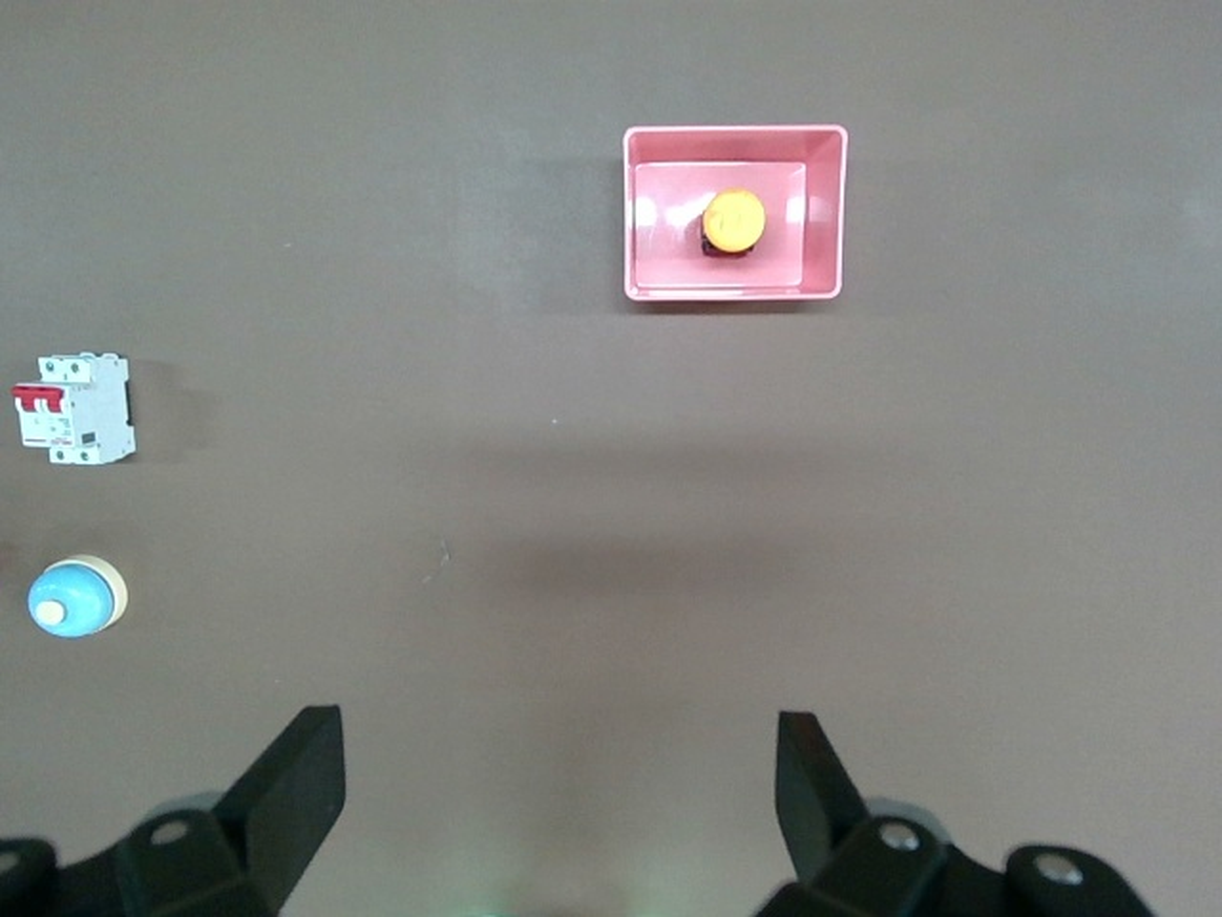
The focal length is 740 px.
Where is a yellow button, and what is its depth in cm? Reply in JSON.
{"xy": [736, 211], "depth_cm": 47.1}
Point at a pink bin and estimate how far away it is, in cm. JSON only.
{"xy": [791, 163], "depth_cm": 53.2}
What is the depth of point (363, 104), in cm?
53.1
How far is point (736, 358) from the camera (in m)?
0.570
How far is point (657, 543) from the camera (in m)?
0.599
